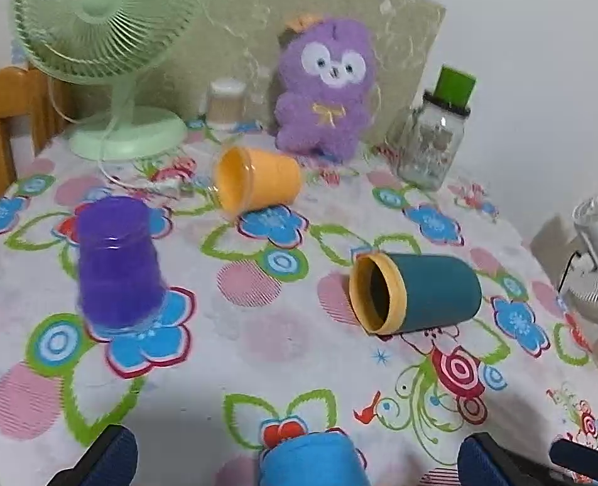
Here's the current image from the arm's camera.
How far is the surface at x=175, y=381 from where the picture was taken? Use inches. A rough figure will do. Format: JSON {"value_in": 9}
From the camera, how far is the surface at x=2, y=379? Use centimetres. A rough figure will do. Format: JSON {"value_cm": 20}
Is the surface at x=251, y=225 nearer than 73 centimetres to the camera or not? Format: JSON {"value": true}
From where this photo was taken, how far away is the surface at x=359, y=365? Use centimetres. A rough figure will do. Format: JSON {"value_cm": 28}
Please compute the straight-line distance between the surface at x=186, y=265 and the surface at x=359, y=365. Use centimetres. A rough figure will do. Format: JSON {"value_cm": 17}
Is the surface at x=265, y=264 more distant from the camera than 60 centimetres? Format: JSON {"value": false}
